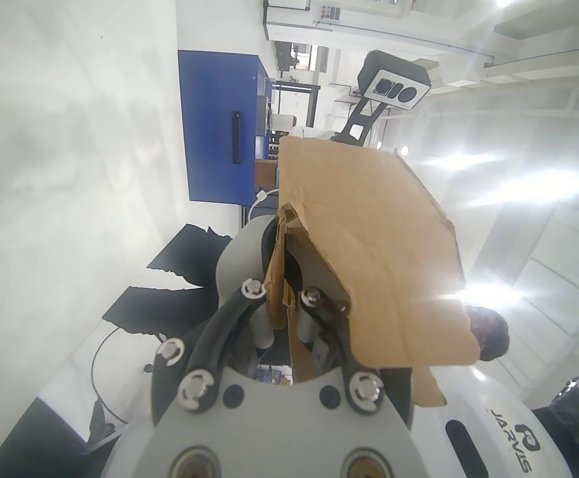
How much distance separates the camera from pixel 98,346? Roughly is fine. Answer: Roughly 45 in from the viewpoint.
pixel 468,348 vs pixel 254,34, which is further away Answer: Pixel 254,34 is further.
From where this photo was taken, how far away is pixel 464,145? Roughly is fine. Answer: Its depth is about 176 in.
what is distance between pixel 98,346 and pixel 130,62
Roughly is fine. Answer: About 57 in.
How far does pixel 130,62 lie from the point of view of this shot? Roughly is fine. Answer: That's 12 in.
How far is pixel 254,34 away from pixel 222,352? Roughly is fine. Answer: 231 in or so.
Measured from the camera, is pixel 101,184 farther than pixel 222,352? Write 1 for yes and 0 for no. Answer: 1
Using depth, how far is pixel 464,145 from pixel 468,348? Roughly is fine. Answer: It comes to 233 in.
